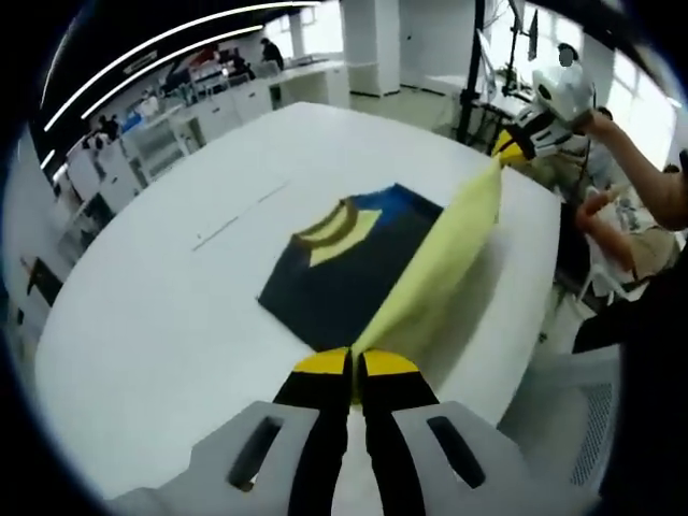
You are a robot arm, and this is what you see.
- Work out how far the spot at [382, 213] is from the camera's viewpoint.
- Roughly 40.5 cm.
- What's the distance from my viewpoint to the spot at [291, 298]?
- Roughly 31.0 cm.
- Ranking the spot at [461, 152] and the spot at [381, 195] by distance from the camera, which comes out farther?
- The spot at [461, 152].
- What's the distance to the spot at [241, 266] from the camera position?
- Roughly 35.8 cm.
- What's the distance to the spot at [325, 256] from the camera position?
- Roughly 35.2 cm.
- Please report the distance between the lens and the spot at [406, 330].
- Roughly 13.4 cm.
